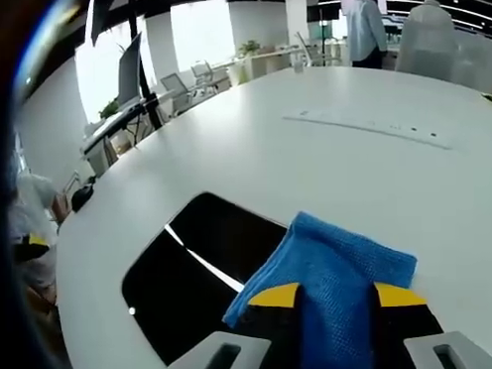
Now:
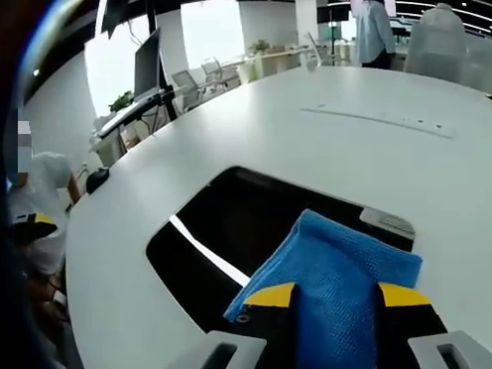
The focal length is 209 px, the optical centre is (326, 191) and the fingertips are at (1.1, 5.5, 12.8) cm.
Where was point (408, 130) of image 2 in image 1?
[400, 140]
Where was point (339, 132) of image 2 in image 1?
[326, 144]
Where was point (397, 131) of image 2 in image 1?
[389, 140]
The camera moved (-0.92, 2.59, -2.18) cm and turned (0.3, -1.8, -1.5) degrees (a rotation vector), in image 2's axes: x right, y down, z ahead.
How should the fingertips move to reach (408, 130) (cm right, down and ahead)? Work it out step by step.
Same point in image 1: (400, 140)
Lens distortion: too large to triangulate
Depth: about 31.1 cm
Right of the camera: about 13.3 cm
Down from the camera: about -10.0 cm
Offset = (right, down, depth) - fingertips = (13.3, -10.0, 31.1) - (1.1, 5.5, 12.8) = (12.2, -15.5, 18.3) cm
Between the fingers? no
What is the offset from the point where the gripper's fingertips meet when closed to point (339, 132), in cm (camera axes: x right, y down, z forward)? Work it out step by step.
Same point in image 1: (326, 144)
Lens distortion: too large to triangulate
Depth: about 31.2 cm
Right of the camera: about 2.1 cm
Down from the camera: about -9.2 cm
Offset = (right, down, depth) - fingertips = (2.1, -9.2, 31.2) - (1.1, 5.5, 12.8) = (1.0, -14.7, 18.4) cm
Between the fingers? no
